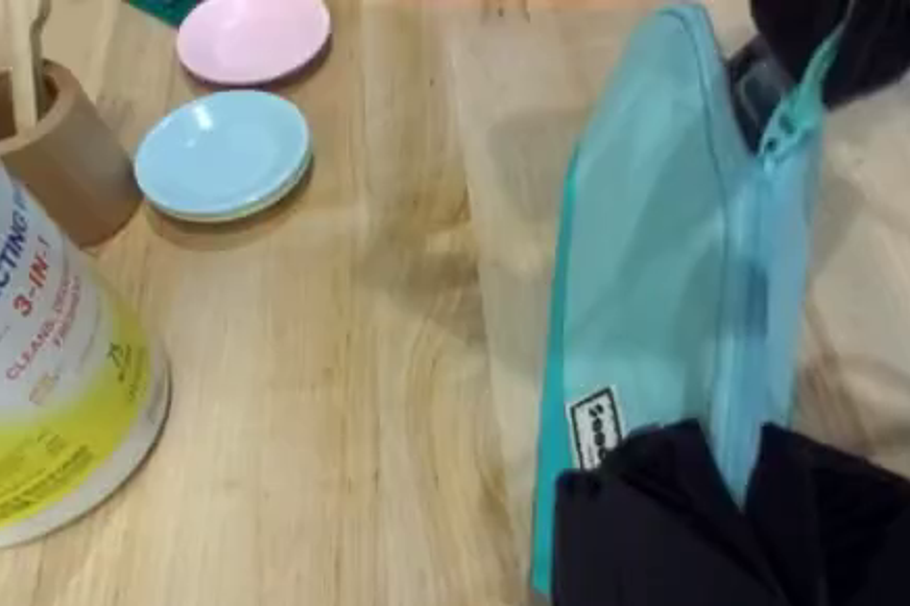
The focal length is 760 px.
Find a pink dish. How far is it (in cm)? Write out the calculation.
Pixel: (257, 36)
Edges: (176, 43), (326, 43)
Apparent size = 326 - 176 = 150 px
Physical size ~ 7.9 cm
Depth = focal length * physical size / apparent size = 760 * 7.9 / 150 = 40.0 cm
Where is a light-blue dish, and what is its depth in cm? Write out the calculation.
Pixel: (224, 151)
Edges: (134, 156), (312, 156)
Apparent size = 312 - 134 = 178 px
Physical size ~ 8.1 cm
Depth = focal length * physical size / apparent size = 760 * 8.1 / 178 = 34.6 cm
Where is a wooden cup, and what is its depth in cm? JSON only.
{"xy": [57, 147], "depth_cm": 30.4}
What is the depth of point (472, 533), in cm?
27.1
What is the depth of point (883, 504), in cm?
15.5
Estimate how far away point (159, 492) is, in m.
0.28
